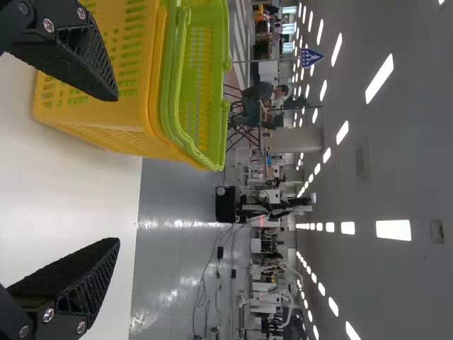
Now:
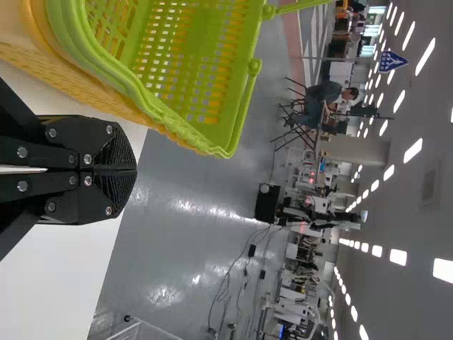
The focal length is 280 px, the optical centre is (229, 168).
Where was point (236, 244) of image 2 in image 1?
[205, 250]
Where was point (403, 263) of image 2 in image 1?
[353, 233]
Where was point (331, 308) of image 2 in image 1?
[301, 290]
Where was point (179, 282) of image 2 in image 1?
[159, 297]
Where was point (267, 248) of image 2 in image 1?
[233, 247]
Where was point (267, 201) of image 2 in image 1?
[225, 203]
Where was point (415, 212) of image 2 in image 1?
[354, 185]
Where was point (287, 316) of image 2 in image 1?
[263, 308]
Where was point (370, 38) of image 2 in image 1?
[288, 36]
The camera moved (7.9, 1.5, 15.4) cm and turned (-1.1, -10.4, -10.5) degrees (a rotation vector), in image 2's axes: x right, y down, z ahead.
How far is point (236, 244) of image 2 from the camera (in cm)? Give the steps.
Same point in image 1: (205, 250)
Lens distortion: small
With the camera's turn undone = (205, 250) rotated by (1.1, 10.4, 10.5) degrees = (242, 243)
Parallax in x = 242 - 236 = 6 px, too small to triangulate
Depth by eye ≈ 375.6 cm
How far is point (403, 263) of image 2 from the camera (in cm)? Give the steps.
Same point in image 1: (353, 233)
Lens distortion: small
With the camera's turn undone = (353, 233) rotated by (1.1, 10.4, 10.5) degrees = (403, 262)
Parallax in y = 262 - 263 = -1 px, too small to triangulate
Depth by eye ≈ 508.6 cm
